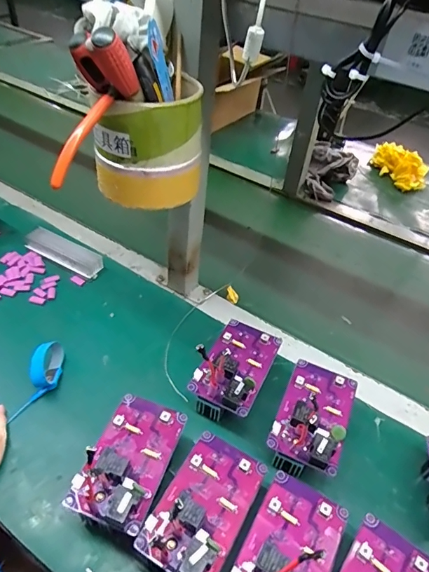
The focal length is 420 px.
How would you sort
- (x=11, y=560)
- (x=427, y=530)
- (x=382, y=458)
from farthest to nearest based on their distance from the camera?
(x=11, y=560)
(x=382, y=458)
(x=427, y=530)

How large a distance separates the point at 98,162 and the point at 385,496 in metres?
0.53

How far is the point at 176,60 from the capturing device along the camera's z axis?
0.48 m

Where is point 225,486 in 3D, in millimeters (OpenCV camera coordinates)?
(12, 217, 454)

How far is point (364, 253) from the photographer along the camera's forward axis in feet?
2.86

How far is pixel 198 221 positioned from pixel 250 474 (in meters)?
0.36

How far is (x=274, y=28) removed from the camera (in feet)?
1.45

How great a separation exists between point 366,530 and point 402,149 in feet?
3.28

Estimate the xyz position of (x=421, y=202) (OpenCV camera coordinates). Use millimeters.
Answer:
(522, -209, 1041)

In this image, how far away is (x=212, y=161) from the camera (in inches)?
39.67

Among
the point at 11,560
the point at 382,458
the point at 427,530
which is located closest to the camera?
the point at 427,530

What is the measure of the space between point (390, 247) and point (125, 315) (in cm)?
56.2

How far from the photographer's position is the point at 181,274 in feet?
2.26

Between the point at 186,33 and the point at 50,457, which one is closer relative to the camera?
the point at 186,33

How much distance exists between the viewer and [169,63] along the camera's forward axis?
0.48 meters

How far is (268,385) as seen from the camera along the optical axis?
60.6 centimetres

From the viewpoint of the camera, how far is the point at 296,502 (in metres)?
0.45

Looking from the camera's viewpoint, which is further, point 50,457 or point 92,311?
point 92,311

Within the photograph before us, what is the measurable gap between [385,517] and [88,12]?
2.032ft

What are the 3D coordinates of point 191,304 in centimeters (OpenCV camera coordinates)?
(-4.0, 3.2, 71.0)

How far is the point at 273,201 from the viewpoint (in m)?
1.01

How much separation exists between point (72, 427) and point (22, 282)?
0.29 metres
